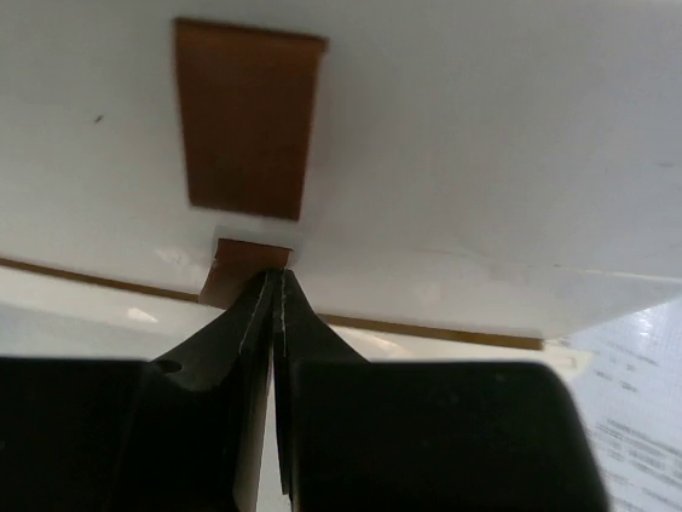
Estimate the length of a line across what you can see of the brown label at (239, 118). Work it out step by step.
Actual size ≈ 2.2 cm
Endpoints: (180, 110), (310, 129)
Apparent size = √((310 - 180)² + (129 - 110)²) = 131 px
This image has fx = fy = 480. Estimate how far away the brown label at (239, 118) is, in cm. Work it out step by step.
Distance = focal length · actual size / apparent size = 480 · 2.2 / 131 = 8.1 cm
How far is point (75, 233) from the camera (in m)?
0.144
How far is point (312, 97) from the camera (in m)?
0.072
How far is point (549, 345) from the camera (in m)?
0.179
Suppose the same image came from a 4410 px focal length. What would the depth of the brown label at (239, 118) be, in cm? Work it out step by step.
Distance = focal length · actual size / apparent size = 4410 · 2.2 / 131 = 74.1 cm
